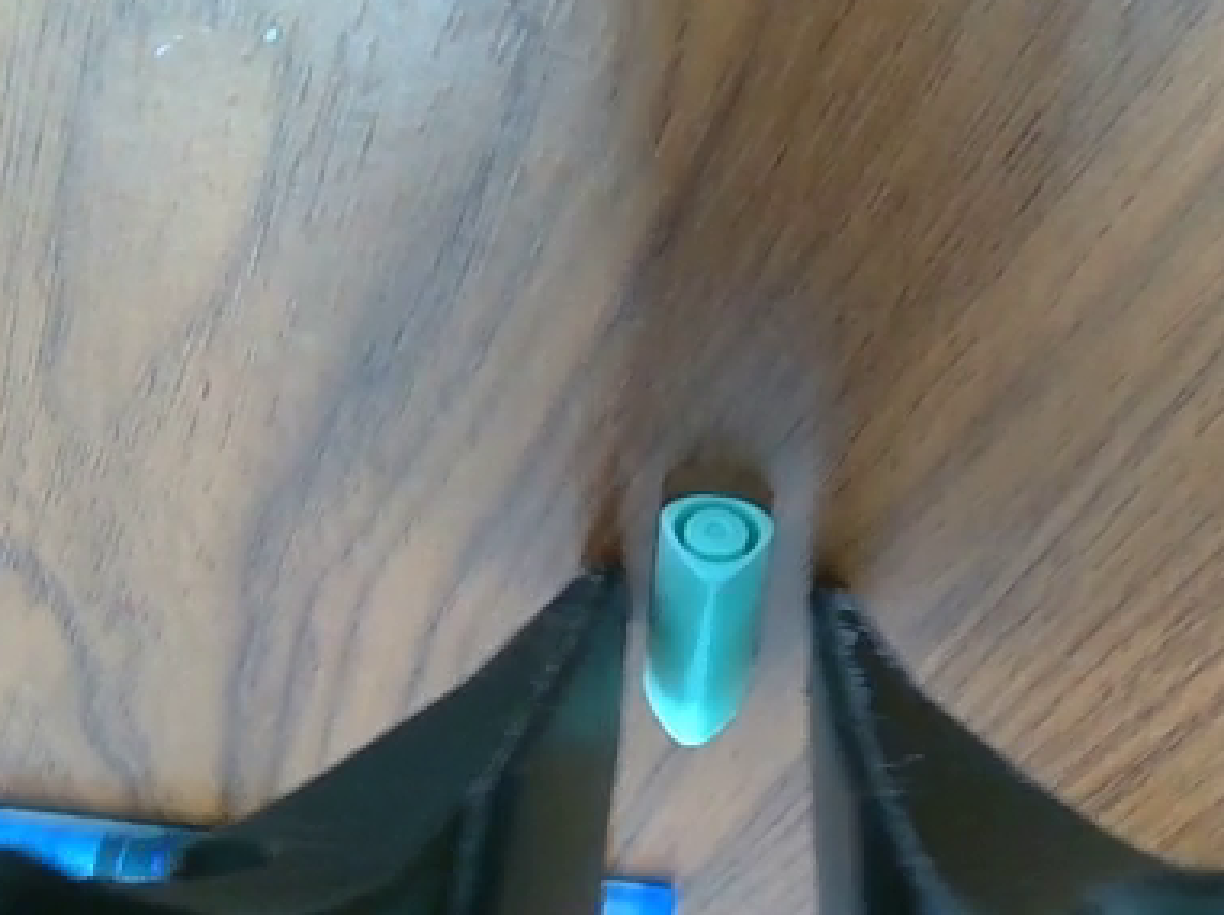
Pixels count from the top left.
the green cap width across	0.012 m.
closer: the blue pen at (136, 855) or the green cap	The green cap.
